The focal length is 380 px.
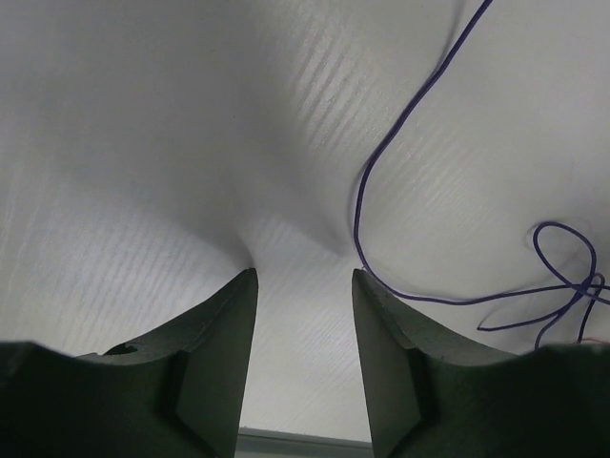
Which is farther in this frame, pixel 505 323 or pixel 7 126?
pixel 505 323

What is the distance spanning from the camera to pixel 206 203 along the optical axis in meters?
0.131

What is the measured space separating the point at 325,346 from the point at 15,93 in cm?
15.8

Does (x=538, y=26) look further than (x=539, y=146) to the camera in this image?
No

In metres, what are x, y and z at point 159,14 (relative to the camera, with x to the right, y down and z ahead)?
(-0.039, -0.058, 0.097)

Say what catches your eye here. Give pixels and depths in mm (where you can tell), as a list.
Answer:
- bare table [143,143]: 114 mm
- dark cable [375,157]

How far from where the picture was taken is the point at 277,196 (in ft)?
0.446

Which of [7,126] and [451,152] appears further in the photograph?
[451,152]

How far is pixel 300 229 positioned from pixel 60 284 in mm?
90

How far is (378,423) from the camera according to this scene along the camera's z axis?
0.098 m

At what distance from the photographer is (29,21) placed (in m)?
0.092

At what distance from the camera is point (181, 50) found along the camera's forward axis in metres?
0.103

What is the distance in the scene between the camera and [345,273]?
16.5 cm

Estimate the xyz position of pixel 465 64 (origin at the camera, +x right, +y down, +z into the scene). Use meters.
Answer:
(0.054, -0.058, 0.125)

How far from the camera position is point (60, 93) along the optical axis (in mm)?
102

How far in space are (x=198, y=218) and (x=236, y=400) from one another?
0.203ft

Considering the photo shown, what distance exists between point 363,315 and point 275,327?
0.063 meters

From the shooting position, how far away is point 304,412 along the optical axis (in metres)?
0.221
